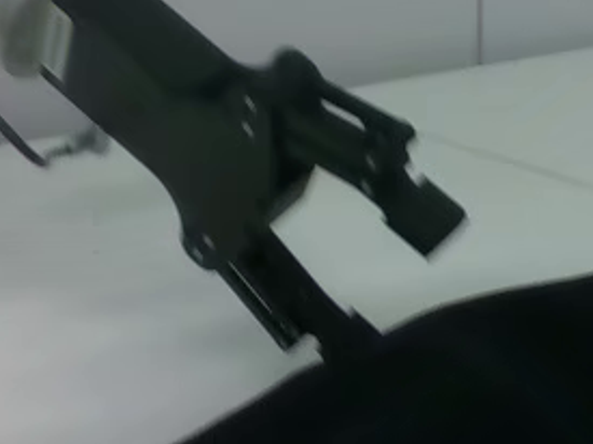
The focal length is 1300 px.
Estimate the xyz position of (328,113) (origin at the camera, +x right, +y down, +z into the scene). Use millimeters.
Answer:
(10, -35, 419)

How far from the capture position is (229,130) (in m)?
0.420

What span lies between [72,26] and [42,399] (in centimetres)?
13.5

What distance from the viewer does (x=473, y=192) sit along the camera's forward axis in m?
0.697

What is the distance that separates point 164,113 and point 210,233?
0.141 ft

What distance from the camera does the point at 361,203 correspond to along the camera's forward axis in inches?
26.91

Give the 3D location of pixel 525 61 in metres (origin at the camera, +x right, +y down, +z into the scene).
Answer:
(0.187, -0.132, 1.057)

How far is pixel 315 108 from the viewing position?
41.9cm

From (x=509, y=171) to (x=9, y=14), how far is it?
37.1cm

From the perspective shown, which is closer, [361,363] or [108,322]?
[361,363]

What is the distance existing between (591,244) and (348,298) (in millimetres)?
129

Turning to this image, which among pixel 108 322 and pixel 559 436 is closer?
pixel 559 436

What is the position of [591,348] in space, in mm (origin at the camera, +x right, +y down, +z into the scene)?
(108, 46, 473)

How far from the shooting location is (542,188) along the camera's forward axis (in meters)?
0.700

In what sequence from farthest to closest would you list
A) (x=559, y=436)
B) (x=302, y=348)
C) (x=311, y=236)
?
(x=311, y=236) → (x=302, y=348) → (x=559, y=436)

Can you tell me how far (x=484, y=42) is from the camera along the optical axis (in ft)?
3.469

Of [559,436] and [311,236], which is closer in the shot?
[559,436]

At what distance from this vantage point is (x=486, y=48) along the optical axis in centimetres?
106.0

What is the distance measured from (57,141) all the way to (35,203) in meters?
0.149

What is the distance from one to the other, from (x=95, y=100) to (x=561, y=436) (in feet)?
0.619

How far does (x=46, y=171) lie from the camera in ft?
2.539

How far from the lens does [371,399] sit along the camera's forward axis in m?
0.431

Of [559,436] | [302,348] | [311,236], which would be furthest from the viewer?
[311,236]
